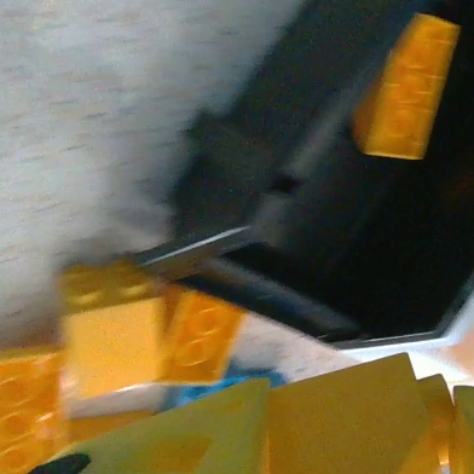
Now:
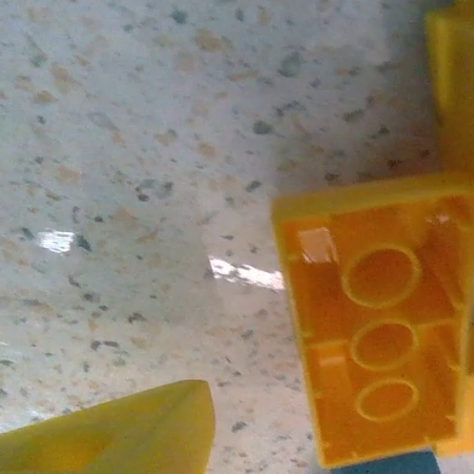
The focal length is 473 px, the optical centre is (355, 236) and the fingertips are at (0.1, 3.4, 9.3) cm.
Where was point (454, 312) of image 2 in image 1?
[52, 409]
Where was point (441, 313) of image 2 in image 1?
[47, 409]
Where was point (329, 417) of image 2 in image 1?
out of view
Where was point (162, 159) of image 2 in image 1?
out of view
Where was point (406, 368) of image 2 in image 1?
[26, 439]
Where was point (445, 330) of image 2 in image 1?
[50, 418]
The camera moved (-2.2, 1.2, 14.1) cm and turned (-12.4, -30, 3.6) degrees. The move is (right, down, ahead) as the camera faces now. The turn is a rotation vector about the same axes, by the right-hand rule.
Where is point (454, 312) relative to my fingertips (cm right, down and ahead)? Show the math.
Same point in image 1: (52, 409)
Lens distortion: small
With the camera's turn undone = (52, 409) rotated by (12.4, 30, -3.6) degrees = (346, 289)
Parallax in x = 346 − 454 = -108 px
Pixels from centre = 346 − 355 = -9 px
Depth = (focal length × move right − pixels from centre × move ahead) ÷ parallax = (473 × (-2.2) − (-9) × 14.1) ÷ (-108) = (-1040.6 − (-126.9)) ÷ (-108) = -913.7 ÷ (-108) = 8.5 cm
Right of the camera = (x − centre x) × depth ÷ focal length = (454 − 355) × 8.5 ÷ 473 = 1.8 cm
Down from the camera = (y − centre y) × depth ÷ focal length = (312 − 236) × 8.5 ÷ 473 = 1.4 cm
From the fingertips = (right, down, depth) − fingertips = (1.8, 1.4, 8.5) − (0.1, 3.4, 9.3) = (1.7, -2.0, -0.8) cm
Between the fingers? no
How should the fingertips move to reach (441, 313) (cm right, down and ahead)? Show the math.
Same point in image 1: (47, 409)
Lens distortion: small
With the camera's turn undone = (47, 409) rotated by (12.4, 30, -3.6) degrees = (343, 289)
Parallax in x = 343 − 441 = -98 px
Pixels from centre = 343 − 355 = -12 px
Depth = (focal length × move right − pixels from centre × move ahead) ÷ parallax = (473 × (-2.2) − (-12) × 14.1) ÷ (-98) = (-1040.6 − (-169.2)) ÷ (-98) = -871.4 ÷ (-98) = 8.9 cm
Right of the camera = (x − centre x) × depth ÷ focal length = (441 − 355) × 8.9 ÷ 473 = 1.6 cm
Down from the camera = (y − centre y) × depth ÷ focal length = (313 − 236) × 8.9 ÷ 473 = 1.4 cm
From the fingertips = (right, down, depth) − fingertips = (1.6, 1.4, 8.9) − (0.1, 3.4, 9.3) = (1.5, -2.0, -0.4) cm
Between the fingers? no
